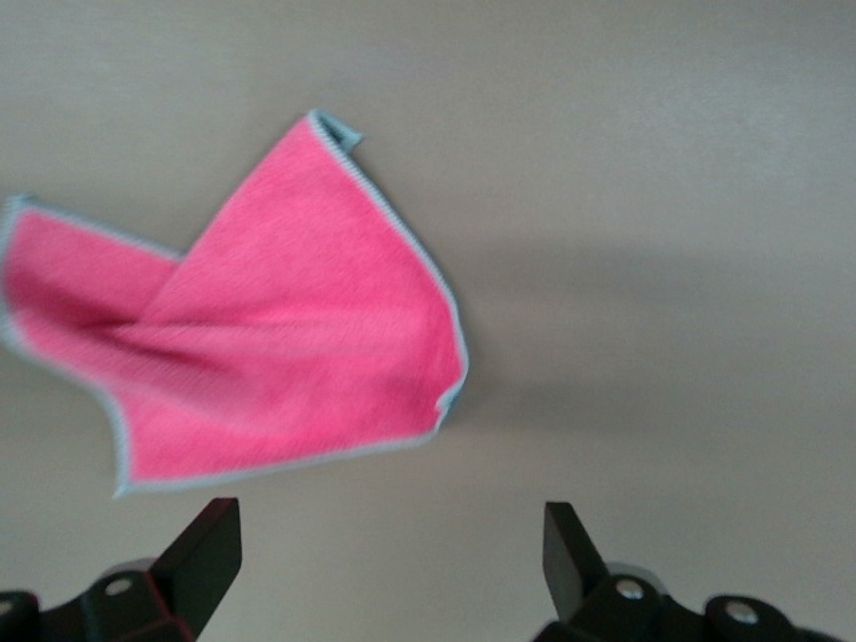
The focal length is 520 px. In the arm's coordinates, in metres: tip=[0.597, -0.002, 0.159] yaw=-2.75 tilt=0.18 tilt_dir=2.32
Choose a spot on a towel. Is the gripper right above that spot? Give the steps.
Towel: at (298, 340)
Going straight down, the gripper lands at: (394, 349)
Offset right in the image ≈ -0.056 m
Offset up in the image ≈ 0.009 m
Image right, in the arm's axes = (cos(yaw), sin(yaw)) = (cos(-2.75), sin(-2.75)) = (-0.924, -0.382)
Image up, in the arm's axes = (-sin(yaw), cos(yaw)) = (0.382, -0.924)
Move = offset right * image right + offset up * image up = -0.056 * (-0.924, -0.382) + 0.009 * (0.382, -0.924) = (0.055, 0.013) m
Goal = tip + move = (0.597, -0.002) + (0.055, 0.013) = (0.652, 0.011) m
Distance to move = sqrt(0.055^2 + 0.013^2) = 0.057 m
Lined up (within 0.02 m)? 0.057 >= 0.02, so no
